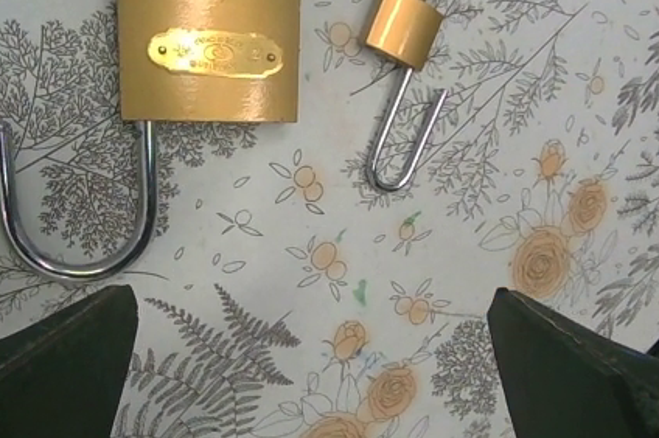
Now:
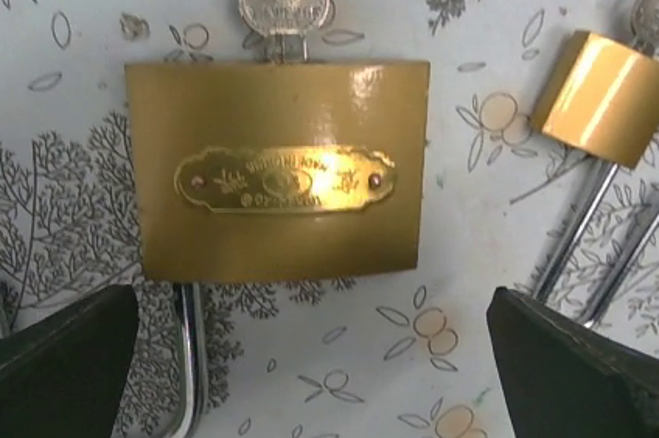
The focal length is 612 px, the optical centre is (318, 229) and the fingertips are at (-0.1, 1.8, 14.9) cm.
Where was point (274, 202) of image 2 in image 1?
[209, 66]
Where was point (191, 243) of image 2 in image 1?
[155, 91]
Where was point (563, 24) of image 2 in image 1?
out of view
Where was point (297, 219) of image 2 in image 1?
[223, 80]
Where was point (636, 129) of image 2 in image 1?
[424, 47]
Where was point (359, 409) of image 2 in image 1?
[259, 241]
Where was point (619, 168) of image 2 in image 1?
[414, 78]
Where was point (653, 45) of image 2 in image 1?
out of view
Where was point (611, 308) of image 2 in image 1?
[418, 173]
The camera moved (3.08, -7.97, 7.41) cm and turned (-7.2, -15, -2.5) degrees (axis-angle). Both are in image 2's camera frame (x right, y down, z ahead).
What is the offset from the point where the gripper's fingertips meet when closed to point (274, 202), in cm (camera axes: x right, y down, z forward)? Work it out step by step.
Match in image 1: (209, 66)
Lens distortion: small
Without the rotation = (209, 66) rotated by (7.2, 15, 2.5) degrees = (379, -19)
Parallax in y = -19 − 202 = -221 px
Pixels from centre = -19 − 229 = -248 px
Depth = (focal length × move down − pixels from centre × move ahead) ÷ parallax = (612 × (-7.97) − (-248) × 7.41) ÷ (-221) = (-4877.64 − (-1837.68)) ÷ (-221) = -3039.96 ÷ (-221) = 13.8 cm
Right of the camera = (x − centre x) × depth ÷ focal length = (274 − 318) × 13.8 ÷ 612 = -1.0 cm
Down from the camera = (y − centre y) × depth ÷ focal length = (202 − 229) × 13.8 ÷ 612 = -0.6 cm
Offset = (right, down, depth) − fingertips = (-1.0, -0.6, 13.8) − (-0.1, 1.8, 14.9) = (-0.9, -2.4, -1.1) cm
If I closed now, would that point be between the fingertips? no
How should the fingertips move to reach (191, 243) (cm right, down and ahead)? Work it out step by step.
Match in image 1: (155, 91)
Lens distortion: small
Without the rotation = (155, 91) rotated by (7.2, 15, 2.5) degrees = (324, 10)
Parallax in y = 10 − 243 = -233 px
Pixels from centre = 10 − 229 = -219 px
Depth = (focal length × move down − pixels from centre × move ahead) ÷ parallax = (612 × (-7.97) − (-219) × 7.41) ÷ (-233) = (-4877.64 − (-1622.79)) ÷ (-233) = -3254.85 ÷ (-233) = 14.0 cm
Right of the camera = (x − centre x) × depth ÷ focal length = (191 − 318) × 14.0 ÷ 612 = -2.9 cm
Down from the camera = (y − centre y) × depth ÷ focal length = (243 − 229) × 14.0 ÷ 612 = 0.3 cm
Offset = (right, down, depth) − fingertips = (-2.9, 0.3, 14.0) − (-0.1, 1.8, 14.9) = (-2.8, -1.5, -0.9) cm
If I closed now, would that point be between the fingertips? maybe
